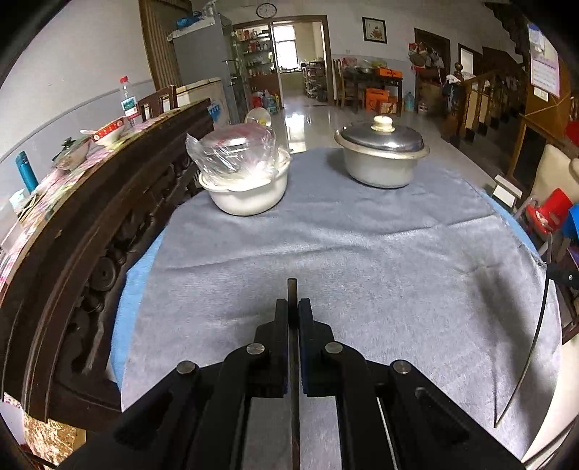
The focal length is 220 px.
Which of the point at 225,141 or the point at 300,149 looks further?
the point at 300,149

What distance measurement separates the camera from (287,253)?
1.133 feet

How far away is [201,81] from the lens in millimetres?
1343

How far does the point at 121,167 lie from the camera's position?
31.0cm

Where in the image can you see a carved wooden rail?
(91, 224)

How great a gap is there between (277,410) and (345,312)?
0.147 metres

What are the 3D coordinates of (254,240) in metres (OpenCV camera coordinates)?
(-0.059, -0.013, 0.375)

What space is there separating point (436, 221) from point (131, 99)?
40.05 inches

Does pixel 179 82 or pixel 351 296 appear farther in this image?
pixel 179 82

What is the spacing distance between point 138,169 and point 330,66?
454.2cm

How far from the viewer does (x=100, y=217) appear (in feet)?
0.878

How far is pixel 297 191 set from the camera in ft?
1.529

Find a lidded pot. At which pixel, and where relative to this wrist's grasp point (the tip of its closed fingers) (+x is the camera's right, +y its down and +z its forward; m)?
(382, 159), offset (0.184, -0.210, 0.257)

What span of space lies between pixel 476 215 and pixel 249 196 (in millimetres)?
487

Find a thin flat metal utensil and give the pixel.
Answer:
(292,289)

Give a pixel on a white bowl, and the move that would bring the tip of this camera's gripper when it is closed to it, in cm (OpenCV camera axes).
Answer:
[250,195], offset (-6.7, -12.5, 24.3)

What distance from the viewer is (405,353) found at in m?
0.217

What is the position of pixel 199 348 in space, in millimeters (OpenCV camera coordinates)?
(-115, 129, 249)

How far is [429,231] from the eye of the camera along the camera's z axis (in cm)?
34.4

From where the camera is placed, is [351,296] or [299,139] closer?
[351,296]

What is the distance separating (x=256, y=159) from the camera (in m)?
0.345
